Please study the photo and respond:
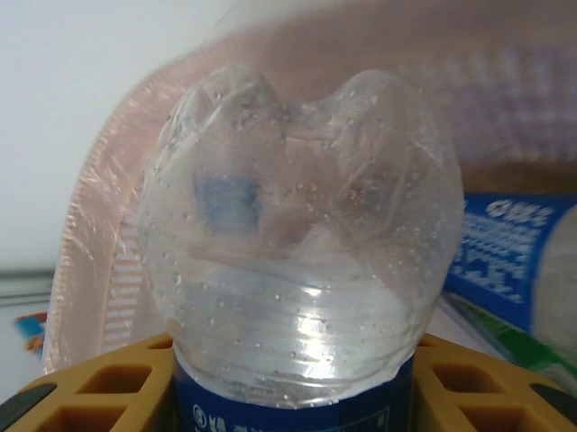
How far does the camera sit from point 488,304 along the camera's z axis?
0.126 metres

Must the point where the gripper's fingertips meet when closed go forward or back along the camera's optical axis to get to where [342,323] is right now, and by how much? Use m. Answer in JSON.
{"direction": "back", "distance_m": 0.033}

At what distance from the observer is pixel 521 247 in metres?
0.114

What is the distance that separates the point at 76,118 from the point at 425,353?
484 millimetres

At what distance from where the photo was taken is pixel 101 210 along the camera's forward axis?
147 millimetres

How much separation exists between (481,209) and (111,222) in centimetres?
15.0

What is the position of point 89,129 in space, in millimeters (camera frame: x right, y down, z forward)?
(-258, -111, 455)

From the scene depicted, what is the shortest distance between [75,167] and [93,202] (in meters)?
0.452

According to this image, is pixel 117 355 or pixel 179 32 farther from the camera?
pixel 179 32

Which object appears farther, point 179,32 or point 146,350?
point 179,32

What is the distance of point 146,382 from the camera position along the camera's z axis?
65 millimetres

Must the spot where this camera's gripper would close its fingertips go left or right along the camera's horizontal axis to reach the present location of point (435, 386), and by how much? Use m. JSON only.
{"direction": "right", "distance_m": 0.025}

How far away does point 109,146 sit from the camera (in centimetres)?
13.2

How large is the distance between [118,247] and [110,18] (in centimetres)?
27.8

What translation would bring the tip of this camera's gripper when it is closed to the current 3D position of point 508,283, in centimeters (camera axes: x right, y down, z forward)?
(7.3, -1.1, 2.5)

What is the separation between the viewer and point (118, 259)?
16.0 centimetres

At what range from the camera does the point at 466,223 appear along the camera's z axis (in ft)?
0.439

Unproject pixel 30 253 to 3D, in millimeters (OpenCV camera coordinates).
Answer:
(-570, 84, 773)

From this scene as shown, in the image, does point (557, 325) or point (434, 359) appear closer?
point (434, 359)

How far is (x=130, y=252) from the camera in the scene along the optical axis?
0.162m

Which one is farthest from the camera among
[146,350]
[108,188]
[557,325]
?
[108,188]

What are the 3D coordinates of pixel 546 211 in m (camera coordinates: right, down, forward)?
(0.084, -0.001, 0.115)

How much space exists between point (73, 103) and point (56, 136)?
68mm

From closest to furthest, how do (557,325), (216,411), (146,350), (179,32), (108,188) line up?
(216,411) < (146,350) < (557,325) < (108,188) < (179,32)

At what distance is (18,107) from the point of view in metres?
0.392

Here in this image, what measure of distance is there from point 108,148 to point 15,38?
29.5 centimetres

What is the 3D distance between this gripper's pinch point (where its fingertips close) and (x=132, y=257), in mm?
103
